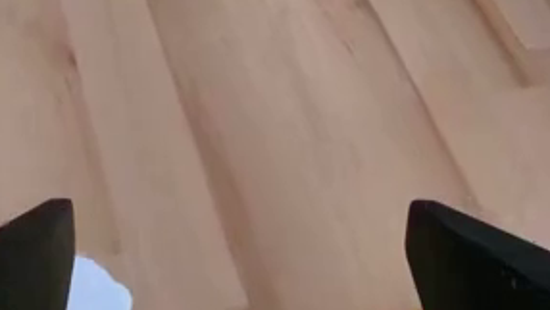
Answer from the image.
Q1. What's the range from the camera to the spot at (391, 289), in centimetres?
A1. 29.8 centimetres

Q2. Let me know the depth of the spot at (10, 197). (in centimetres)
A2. 25.8 centimetres

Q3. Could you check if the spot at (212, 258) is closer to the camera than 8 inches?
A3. No

